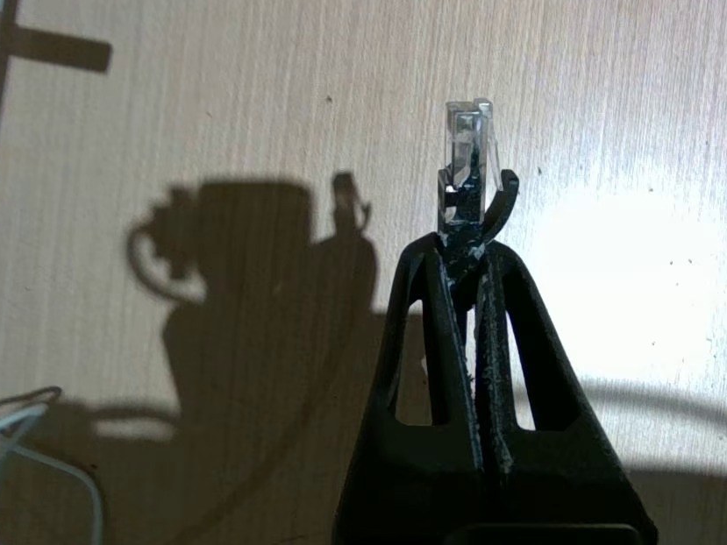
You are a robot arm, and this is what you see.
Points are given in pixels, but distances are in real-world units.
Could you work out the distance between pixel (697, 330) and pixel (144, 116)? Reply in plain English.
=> Estimated: 26.7cm.
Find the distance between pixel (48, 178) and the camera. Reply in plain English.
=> Pixel (48, 178) sits about 27.7cm away.
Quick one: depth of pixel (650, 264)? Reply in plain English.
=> About 23.9cm from the camera.
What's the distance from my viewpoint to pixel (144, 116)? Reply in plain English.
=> The camera is 27.0cm from pixel (144, 116).
